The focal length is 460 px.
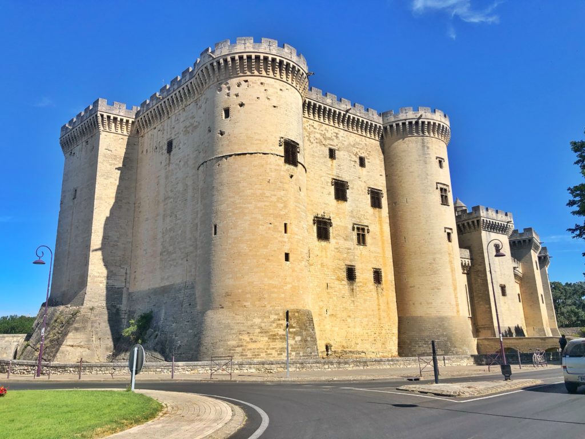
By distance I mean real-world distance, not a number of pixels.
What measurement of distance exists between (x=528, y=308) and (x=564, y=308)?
3494cm

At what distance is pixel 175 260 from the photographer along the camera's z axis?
2945 centimetres

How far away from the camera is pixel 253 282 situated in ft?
79.3

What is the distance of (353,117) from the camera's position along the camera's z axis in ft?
115

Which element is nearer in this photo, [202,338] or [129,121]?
[202,338]

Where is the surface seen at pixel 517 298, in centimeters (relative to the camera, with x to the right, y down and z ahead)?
(2190, 771, 4478)

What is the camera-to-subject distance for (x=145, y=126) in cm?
3569

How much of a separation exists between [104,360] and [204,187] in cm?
1302

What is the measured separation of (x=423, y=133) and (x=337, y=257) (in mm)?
12918

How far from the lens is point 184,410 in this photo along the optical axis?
33.3 feet

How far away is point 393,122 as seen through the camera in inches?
1446

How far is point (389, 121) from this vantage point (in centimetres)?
3694

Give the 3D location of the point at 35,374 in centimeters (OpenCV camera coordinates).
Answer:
(-1248, 752, 2230)

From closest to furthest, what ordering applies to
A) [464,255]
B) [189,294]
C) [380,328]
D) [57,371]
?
1. [57,371]
2. [189,294]
3. [380,328]
4. [464,255]

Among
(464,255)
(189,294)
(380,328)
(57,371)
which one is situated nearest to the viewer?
(57,371)

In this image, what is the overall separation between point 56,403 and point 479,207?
40691mm

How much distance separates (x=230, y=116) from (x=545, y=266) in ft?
159

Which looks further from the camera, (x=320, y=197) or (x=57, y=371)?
(x=320, y=197)

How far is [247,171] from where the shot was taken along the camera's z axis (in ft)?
86.2

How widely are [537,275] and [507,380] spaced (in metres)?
39.2

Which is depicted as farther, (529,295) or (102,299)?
(529,295)

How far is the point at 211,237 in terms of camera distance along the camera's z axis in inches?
1010

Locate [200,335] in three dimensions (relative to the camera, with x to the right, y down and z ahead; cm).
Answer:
(-487, 614, 2427)
